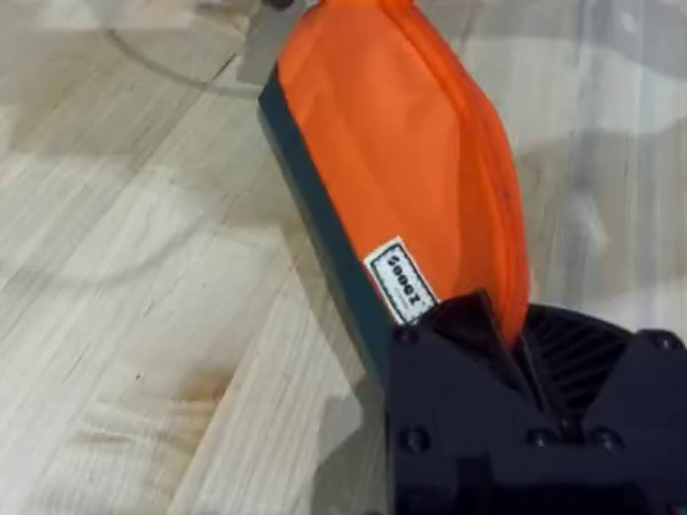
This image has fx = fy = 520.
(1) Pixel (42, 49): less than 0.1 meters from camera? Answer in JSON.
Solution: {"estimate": false}
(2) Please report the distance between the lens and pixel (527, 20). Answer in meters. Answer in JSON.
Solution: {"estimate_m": 0.434}
